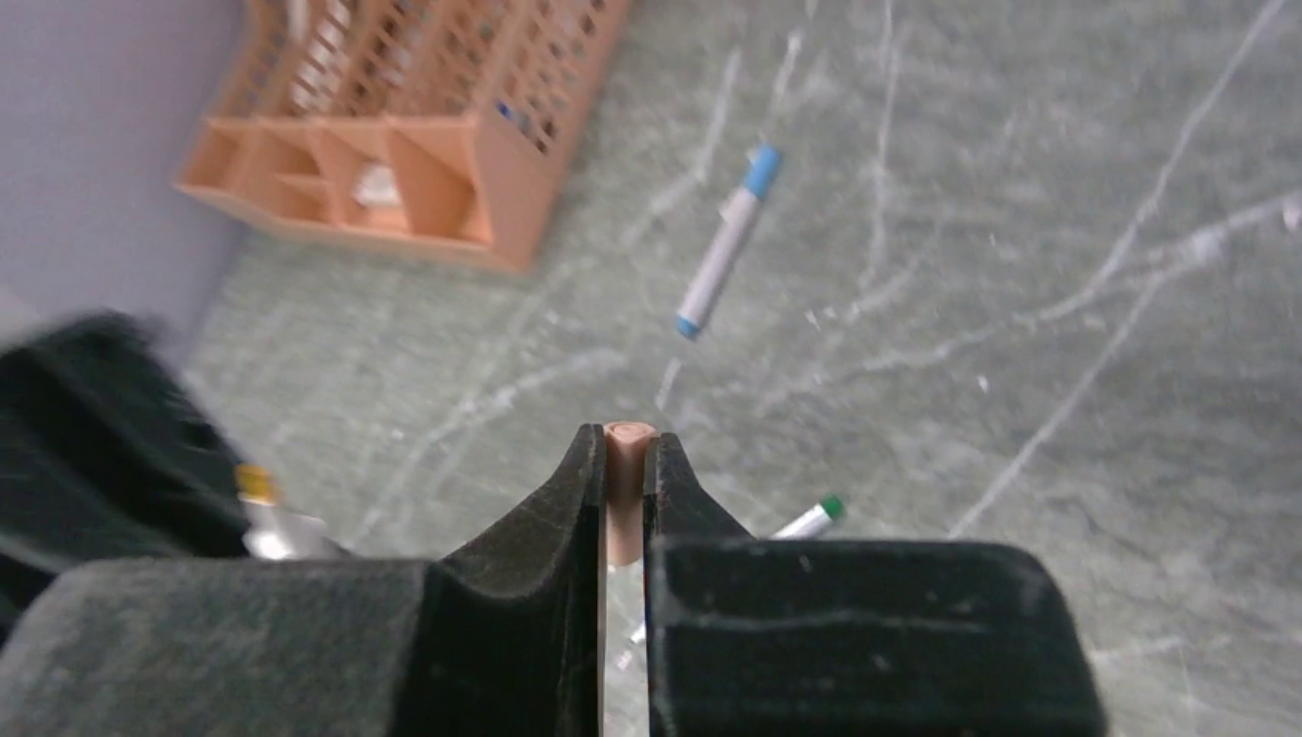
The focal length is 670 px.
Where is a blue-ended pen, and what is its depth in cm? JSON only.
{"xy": [743, 203], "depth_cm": 39.9}
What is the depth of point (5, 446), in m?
0.15
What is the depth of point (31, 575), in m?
0.15
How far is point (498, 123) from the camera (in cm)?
42.0
